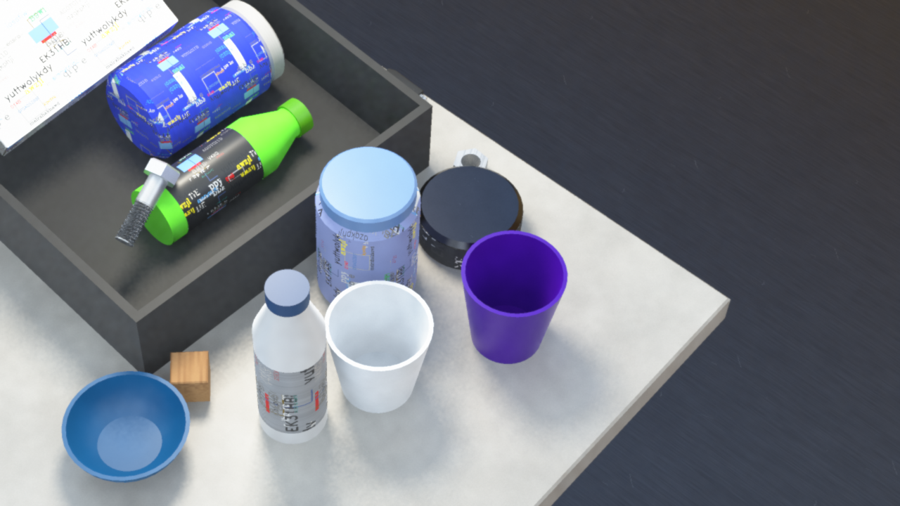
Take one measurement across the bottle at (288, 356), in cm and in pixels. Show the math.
Physical span ≈ 5.0 cm
Edges: (254, 357), (326, 355)
Span in pixels = √((326 − 254)² + (357 − 355)²) = 72 px
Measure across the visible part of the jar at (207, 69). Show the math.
Physical span ≈ 14.7 cm
Edges: (120, 127), (271, 27)
Span in pixels = √((271 − 120)² + (127 − 27)²) = 181 px
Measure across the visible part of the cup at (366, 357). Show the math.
Physical span ≈ 9.5 cm
Edges: (351, 403), (394, 282)
Span in pixels = √((394 − 351)² + (403 − 282)²) = 128 px
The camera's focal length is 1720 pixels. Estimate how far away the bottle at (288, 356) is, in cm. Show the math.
Depth = focal length × physical span / span in pixels = 1720 × 5.0 / 72 = 119.4 cm
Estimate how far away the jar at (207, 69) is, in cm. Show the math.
Depth = focal length × physical span / span in pixels = 1720 × 14.7 / 181 = 139.7 cm
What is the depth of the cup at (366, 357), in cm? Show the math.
Depth = focal length × physical span / span in pixels = 1720 × 9.5 / 128 = 127.7 cm
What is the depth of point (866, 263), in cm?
257.3
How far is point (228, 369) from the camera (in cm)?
129.4
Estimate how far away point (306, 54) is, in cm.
144.8
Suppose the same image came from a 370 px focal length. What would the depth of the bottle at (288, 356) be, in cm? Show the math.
Depth = focal length × physical span / span in pixels = 370 × 5.0 / 72 = 25.7 cm
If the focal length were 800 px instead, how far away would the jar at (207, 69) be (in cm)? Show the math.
Depth = focal length × physical span / span in pixels = 800 × 14.7 / 181 = 65.0 cm
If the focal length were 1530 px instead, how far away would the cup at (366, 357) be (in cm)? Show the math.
Depth = focal length × physical span / span in pixels = 1530 × 9.5 / 128 = 113.6 cm
